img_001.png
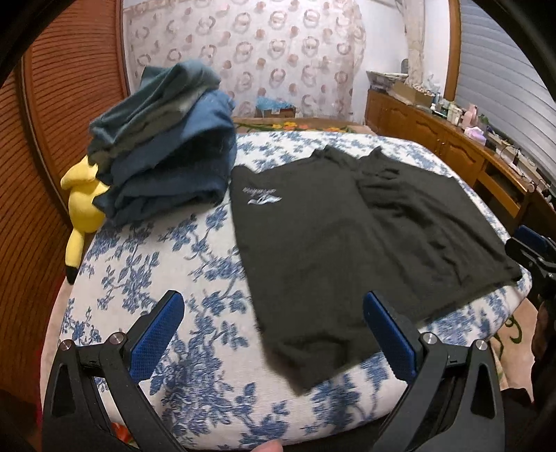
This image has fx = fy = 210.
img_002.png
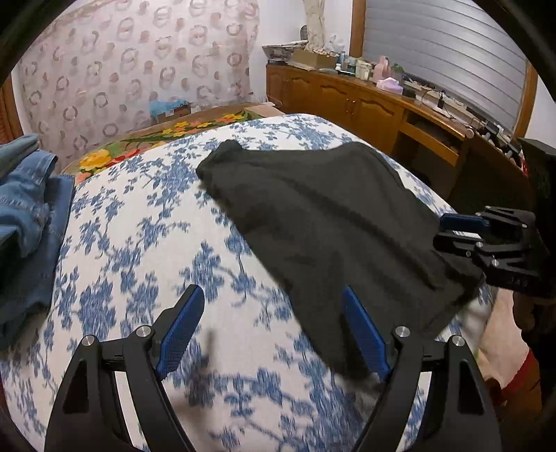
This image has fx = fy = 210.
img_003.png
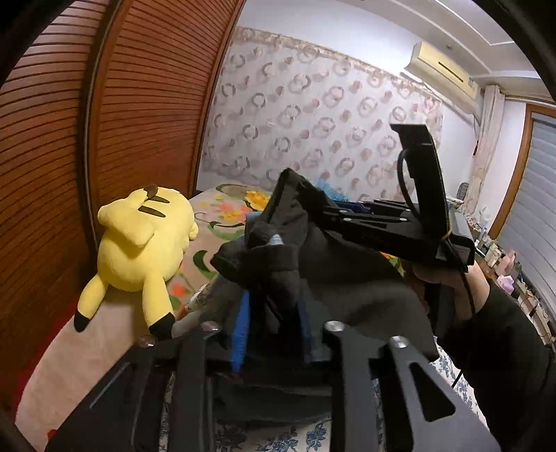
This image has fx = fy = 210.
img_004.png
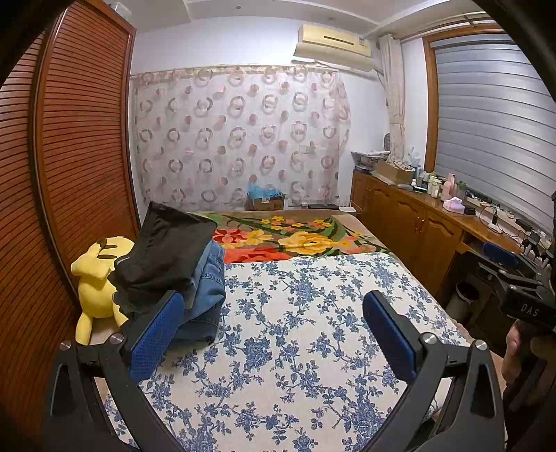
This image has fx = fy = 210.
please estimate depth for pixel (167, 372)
24.2 cm
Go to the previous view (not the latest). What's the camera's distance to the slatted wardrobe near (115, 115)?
41.2 cm
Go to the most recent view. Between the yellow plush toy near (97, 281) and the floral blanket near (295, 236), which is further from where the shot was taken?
the floral blanket
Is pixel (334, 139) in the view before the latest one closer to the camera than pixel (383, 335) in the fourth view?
no
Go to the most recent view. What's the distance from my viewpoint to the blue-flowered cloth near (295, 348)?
30.4 cm
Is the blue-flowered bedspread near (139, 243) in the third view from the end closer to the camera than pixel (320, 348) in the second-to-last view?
no
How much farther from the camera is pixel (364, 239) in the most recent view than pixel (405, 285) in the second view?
109.6 cm
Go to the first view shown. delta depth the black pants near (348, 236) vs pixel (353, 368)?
8.5 cm
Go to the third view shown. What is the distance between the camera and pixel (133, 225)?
38.9 cm
